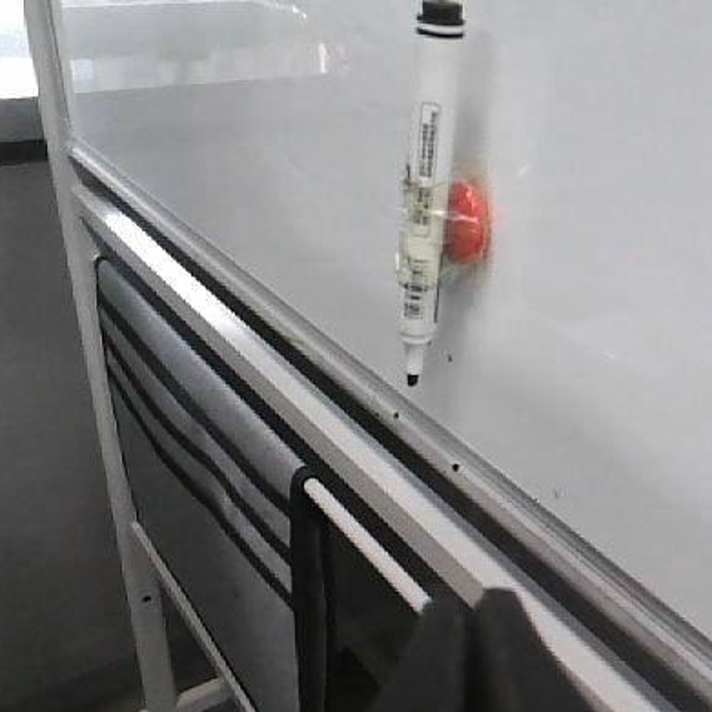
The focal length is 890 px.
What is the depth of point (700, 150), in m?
0.234
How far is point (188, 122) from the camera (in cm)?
52.9
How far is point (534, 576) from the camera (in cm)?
34.4
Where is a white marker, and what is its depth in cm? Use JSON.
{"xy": [421, 241], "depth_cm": 31.4}
